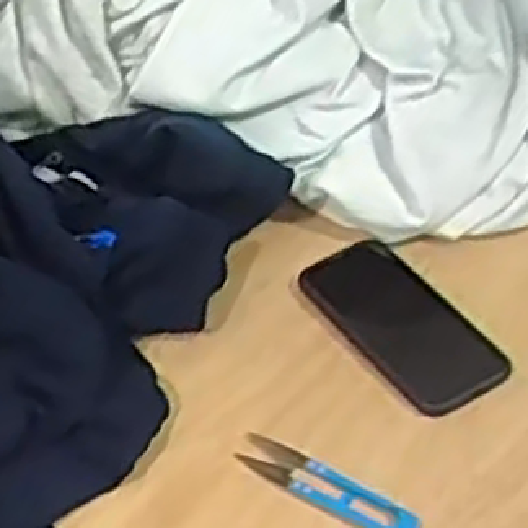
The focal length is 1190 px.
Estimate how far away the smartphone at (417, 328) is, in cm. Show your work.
Opposite edges: (333, 253), (477, 398)
True size parallel to the image plane ≈ 14.2 cm
Size in pixels = √((477 - 333)² + (398 - 253)²) = 204 px
Depth = focal length · true size / size in pixels = 1190 · 14.2 / 204 = 82.8 cm
